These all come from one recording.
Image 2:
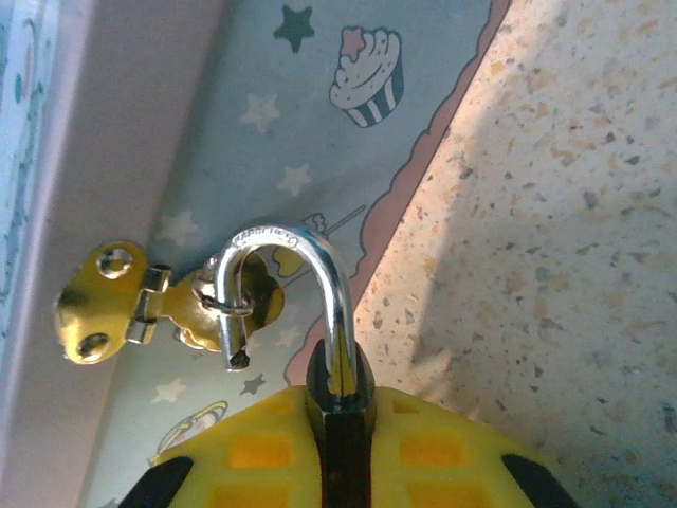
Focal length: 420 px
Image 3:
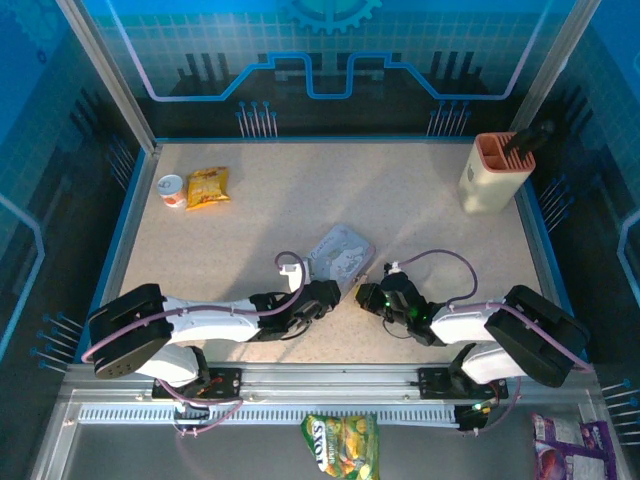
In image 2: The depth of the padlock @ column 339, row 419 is 7.3 centimeters.
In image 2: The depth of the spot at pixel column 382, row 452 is 6.6 centimeters.
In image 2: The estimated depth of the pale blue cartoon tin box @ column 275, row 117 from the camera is 7.4 centimeters.
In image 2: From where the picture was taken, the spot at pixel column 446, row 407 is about 9.2 centimeters away.
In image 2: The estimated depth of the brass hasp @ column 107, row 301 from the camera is 7.1 centimeters.
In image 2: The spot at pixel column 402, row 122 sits 9.1 centimeters from the camera.
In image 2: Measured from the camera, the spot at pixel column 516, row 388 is 8.2 centimeters away.
